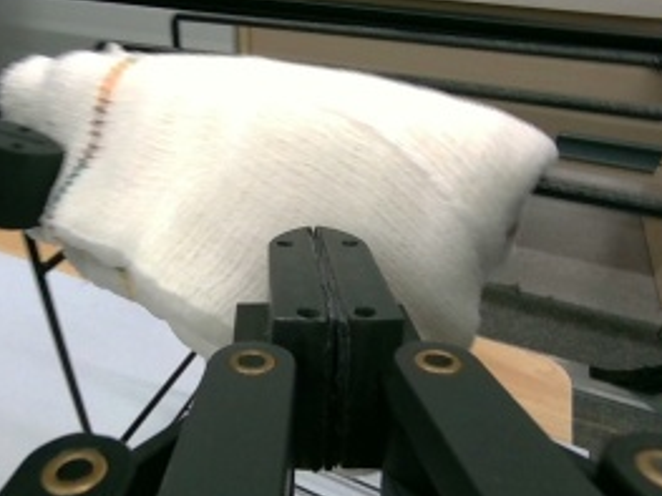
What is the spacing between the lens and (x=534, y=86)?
4.213ft

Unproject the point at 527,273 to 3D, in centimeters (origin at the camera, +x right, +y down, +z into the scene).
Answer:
(52.4, 6.7, 155.2)

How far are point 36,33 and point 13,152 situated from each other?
178.8 cm

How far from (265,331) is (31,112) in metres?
0.101

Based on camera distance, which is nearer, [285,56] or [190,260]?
[190,260]

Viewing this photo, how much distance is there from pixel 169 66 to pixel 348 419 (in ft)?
0.349

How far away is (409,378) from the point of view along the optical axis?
6.6cm

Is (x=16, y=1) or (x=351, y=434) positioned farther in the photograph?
(x=16, y=1)

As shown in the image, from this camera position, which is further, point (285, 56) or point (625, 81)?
point (285, 56)

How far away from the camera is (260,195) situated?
0.126 metres

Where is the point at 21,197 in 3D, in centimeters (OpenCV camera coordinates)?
(-7.7, -1.2, 12.7)

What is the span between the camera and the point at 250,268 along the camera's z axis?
4.46 inches

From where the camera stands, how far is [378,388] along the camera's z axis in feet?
0.252

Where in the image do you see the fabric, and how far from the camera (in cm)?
(288,172), 12.5 cm

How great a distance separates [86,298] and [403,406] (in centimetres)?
45.0

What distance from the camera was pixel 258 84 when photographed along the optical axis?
13.6cm

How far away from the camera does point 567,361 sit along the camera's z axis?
129.1cm

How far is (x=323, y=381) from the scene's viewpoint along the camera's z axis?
77mm
